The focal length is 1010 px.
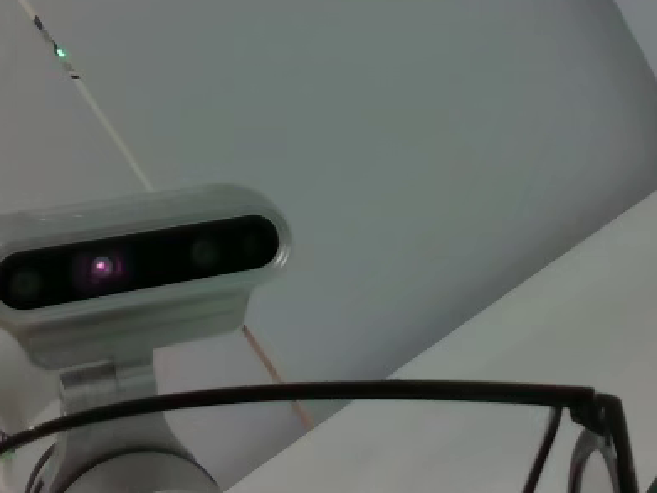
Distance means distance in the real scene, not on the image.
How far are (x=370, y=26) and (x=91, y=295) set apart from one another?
49.9cm

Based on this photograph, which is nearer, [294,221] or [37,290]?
[37,290]

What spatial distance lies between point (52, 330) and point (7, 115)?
44.4cm

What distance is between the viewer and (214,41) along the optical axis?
0.700 meters

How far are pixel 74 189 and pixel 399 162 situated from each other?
232 millimetres

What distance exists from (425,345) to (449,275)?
0.058 m

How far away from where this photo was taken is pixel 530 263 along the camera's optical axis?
79.3 cm

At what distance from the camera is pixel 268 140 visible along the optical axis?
724mm

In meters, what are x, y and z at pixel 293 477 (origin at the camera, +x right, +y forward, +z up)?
(-0.025, 0.738, -0.164)

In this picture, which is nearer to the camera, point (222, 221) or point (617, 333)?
point (222, 221)

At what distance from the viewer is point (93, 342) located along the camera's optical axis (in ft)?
0.919

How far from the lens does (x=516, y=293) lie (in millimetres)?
804

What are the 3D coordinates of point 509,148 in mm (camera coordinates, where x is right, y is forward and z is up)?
(139, 771, 74)

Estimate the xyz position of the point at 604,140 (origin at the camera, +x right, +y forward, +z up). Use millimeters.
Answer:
(215, 789, 83)

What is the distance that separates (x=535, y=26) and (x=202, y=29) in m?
0.250

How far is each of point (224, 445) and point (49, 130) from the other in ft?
0.853

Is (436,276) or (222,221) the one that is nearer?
(222,221)

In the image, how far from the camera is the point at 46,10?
2.196ft

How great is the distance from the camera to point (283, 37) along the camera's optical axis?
0.711 meters

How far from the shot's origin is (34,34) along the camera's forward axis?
2.200 ft

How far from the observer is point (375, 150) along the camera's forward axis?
0.745 m
